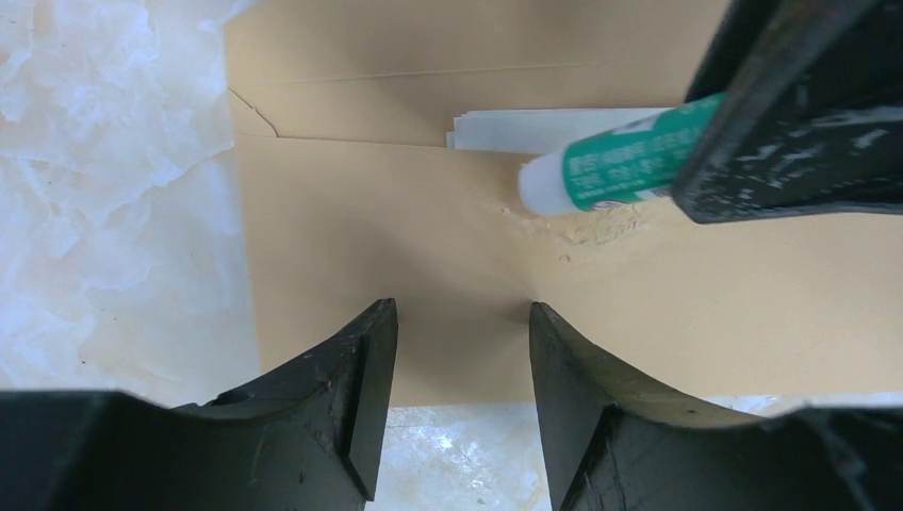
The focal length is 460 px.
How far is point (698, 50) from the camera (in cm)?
14.0
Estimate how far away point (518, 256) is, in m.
0.15
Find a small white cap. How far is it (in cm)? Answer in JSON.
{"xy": [543, 196], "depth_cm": 12.6}
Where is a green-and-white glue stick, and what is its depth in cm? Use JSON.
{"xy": [616, 169], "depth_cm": 10.7}
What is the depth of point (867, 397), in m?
0.15
